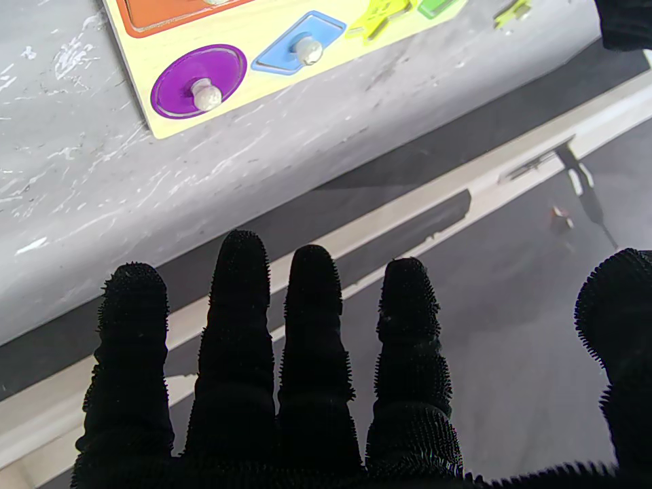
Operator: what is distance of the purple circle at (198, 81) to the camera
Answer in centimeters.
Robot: 17.0 cm
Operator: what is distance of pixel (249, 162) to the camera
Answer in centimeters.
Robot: 32.3 cm
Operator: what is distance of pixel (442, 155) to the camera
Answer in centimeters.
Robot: 66.4 cm
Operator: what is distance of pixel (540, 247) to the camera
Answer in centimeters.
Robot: 70.9 cm
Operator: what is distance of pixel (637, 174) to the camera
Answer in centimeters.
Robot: 82.8 cm
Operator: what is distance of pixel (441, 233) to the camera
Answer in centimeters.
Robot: 64.1 cm
